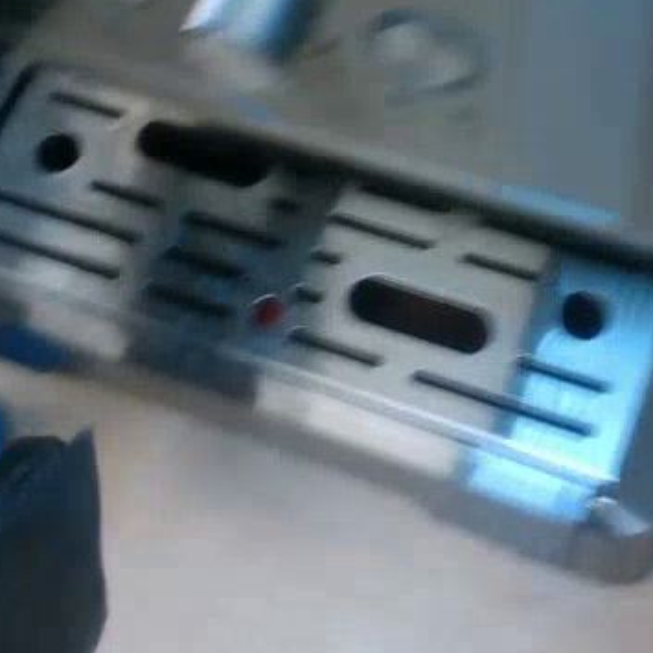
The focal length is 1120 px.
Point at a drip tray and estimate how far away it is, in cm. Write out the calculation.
Location: (433, 326)
Edges: (270, 415), (353, 181)
Apparent size = √((353 - 270)² + (415 - 181)²) = 248 px
Physical size ≈ 9.6 cm
Distance = focal length · physical size / apparent size = 1120 · 9.6 / 248 = 43.4 cm
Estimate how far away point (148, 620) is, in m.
0.429
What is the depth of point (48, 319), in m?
0.429
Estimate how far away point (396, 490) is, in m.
0.398
